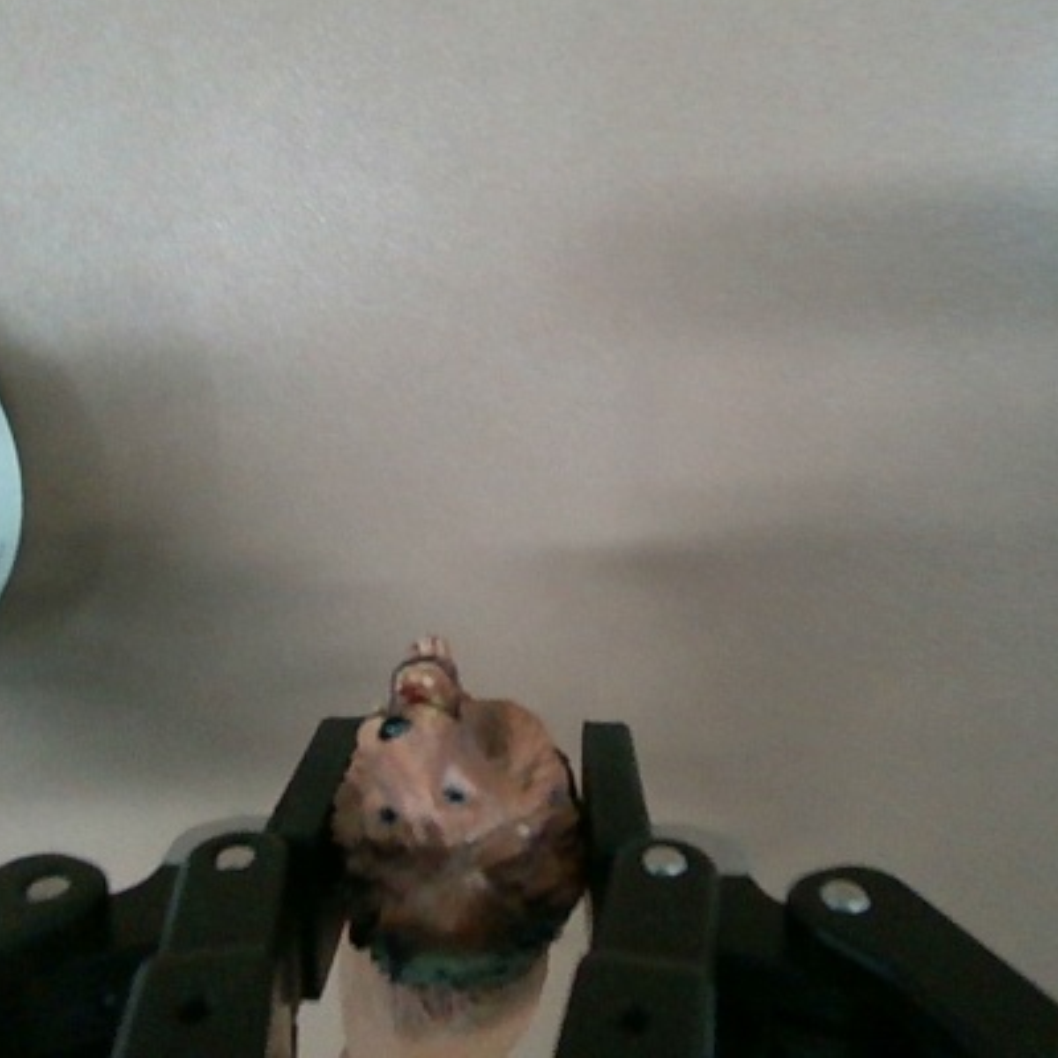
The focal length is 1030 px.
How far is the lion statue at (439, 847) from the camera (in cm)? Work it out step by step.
True size: about 3.0 cm
Opposite edges: (337, 847), (583, 847)
Size in pixels = 583 - 337 = 246 px
Distance from the camera = focal length * true size / size in pixels = 1030 * 3.0 / 246 = 12.6 cm
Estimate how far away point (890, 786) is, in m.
0.262
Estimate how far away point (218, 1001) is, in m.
0.087
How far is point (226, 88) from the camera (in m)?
0.240
